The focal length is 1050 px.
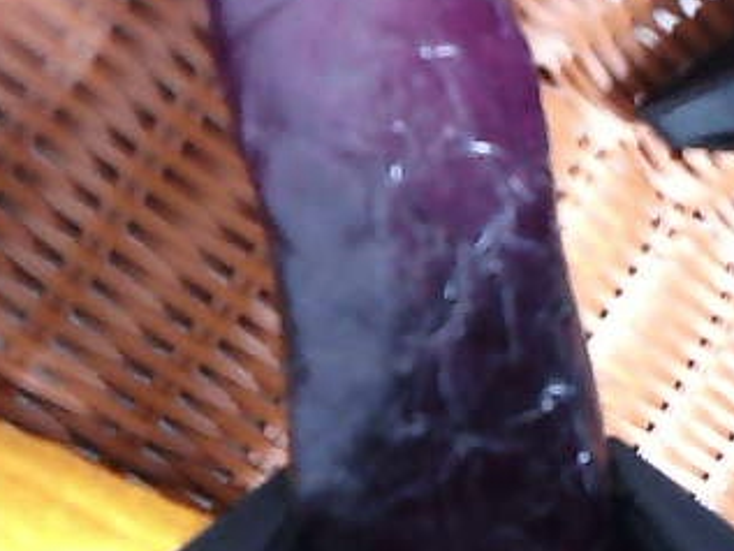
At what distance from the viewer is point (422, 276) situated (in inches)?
3.95

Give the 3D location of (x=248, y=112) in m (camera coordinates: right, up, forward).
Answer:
(-0.012, 0.016, 0.107)

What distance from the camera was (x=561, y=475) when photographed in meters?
0.101

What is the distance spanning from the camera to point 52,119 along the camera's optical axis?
0.215 meters

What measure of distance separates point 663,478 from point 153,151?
14.2 cm

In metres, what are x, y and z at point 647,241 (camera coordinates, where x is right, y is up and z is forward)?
(0.061, 0.007, 0.223)

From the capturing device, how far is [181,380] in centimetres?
21.9

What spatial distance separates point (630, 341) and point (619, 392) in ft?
0.037

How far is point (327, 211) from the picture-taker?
0.103 m

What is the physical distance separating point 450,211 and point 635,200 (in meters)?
0.132

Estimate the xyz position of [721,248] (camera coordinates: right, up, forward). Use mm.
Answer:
(78, 6, 226)

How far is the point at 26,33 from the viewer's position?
0.212 metres

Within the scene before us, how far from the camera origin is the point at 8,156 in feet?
0.699

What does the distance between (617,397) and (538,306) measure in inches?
5.01

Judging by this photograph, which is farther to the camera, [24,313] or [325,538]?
[24,313]

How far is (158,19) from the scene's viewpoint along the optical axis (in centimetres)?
21.8

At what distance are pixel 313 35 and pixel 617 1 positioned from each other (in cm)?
12.1

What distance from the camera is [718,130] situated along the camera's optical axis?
0.197 m

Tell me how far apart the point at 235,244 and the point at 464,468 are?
12.9 centimetres

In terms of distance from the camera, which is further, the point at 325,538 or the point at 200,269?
the point at 200,269
